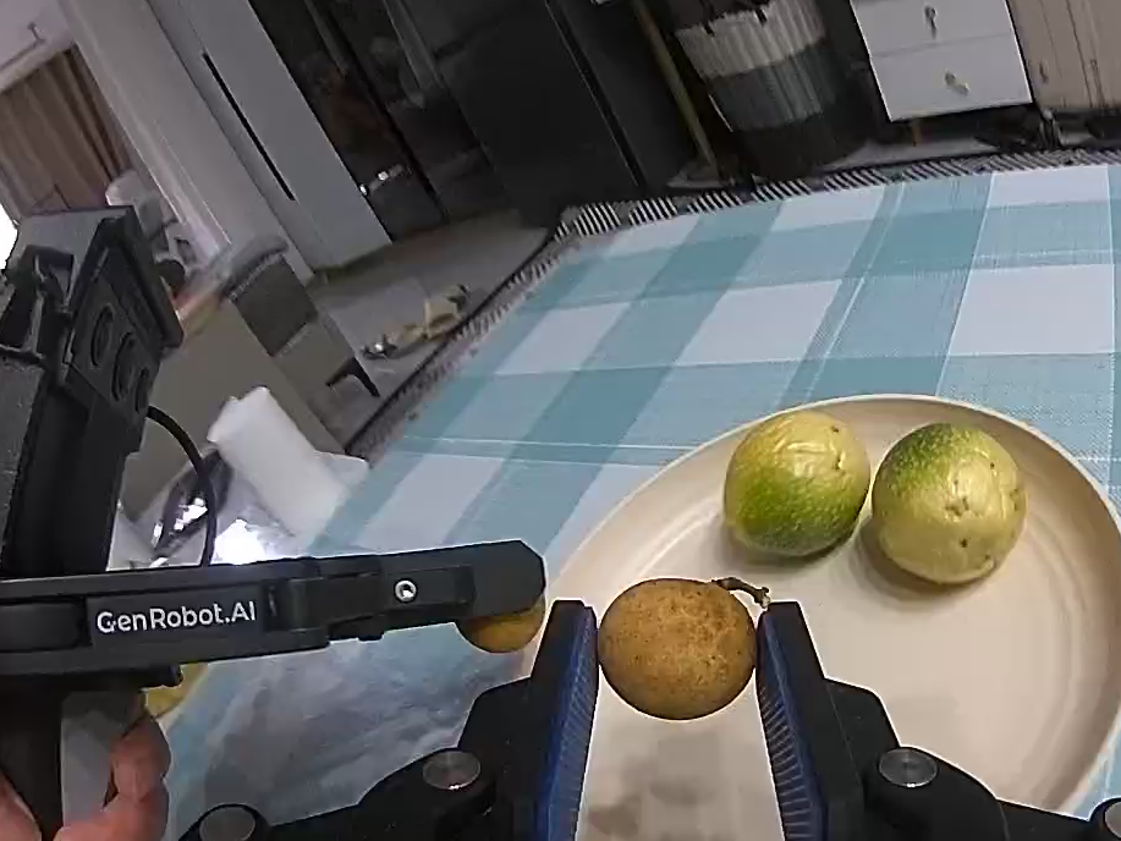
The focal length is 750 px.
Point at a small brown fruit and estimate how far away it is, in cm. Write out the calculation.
Position in the image: (675, 644)
Edge pixels: (676, 578), (676, 719)
Size in the image = 719 - 578 = 141 px
Real size ~ 2.2 cm
Distance from the camera = focal length * real size / size in the image = 750 * 2.2 / 141 = 11.7 cm
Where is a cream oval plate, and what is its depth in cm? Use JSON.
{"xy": [1015, 671], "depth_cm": 19.4}
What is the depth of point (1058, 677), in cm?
18.5
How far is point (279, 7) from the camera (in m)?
2.119
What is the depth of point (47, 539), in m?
0.126
